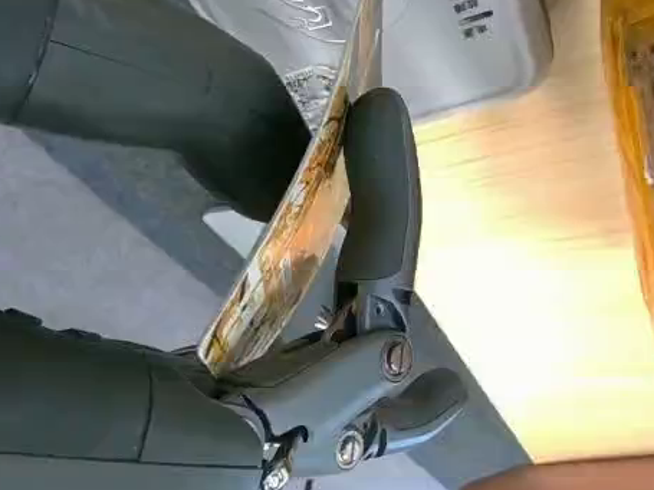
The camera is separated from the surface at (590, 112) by 22 cm.
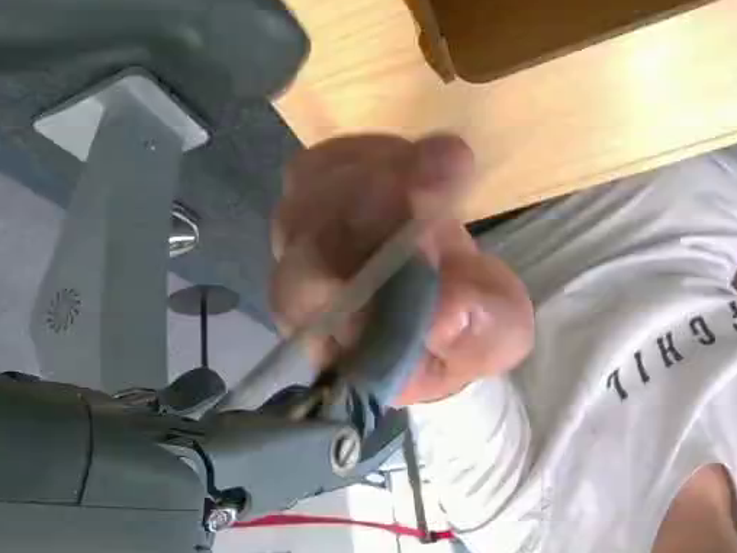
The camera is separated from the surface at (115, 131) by 128 cm.
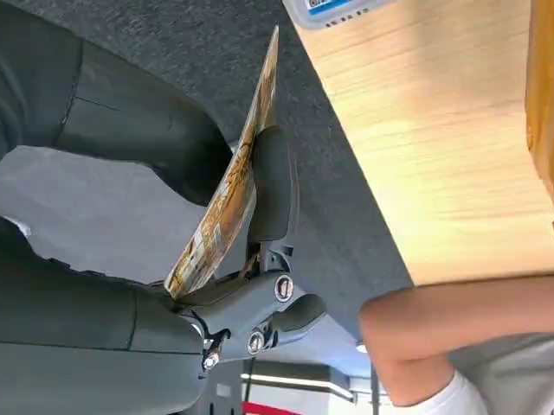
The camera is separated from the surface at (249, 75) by 117 cm.
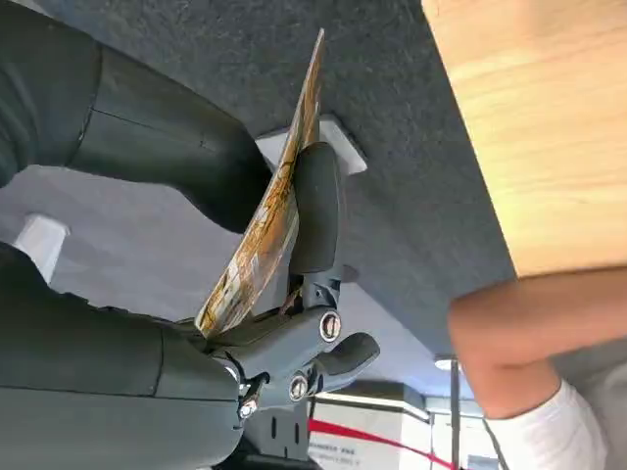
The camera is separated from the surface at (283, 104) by 133 cm.
